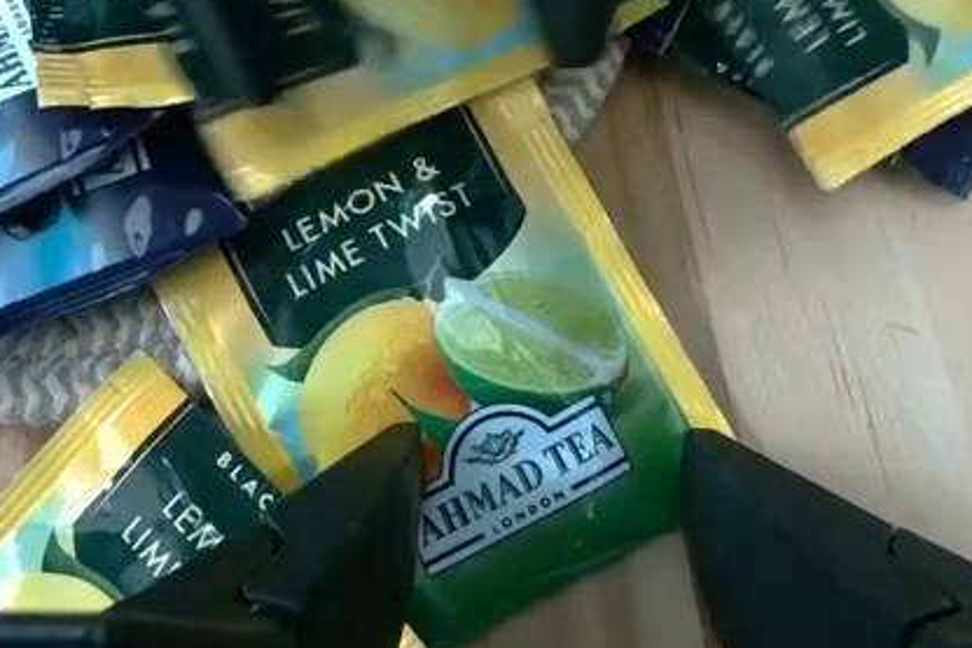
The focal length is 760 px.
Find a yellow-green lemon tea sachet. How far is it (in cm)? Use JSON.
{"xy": [428, 295], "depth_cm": 11.3}
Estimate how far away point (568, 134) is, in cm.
12.4
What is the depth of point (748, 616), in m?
0.085
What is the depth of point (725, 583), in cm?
9.1
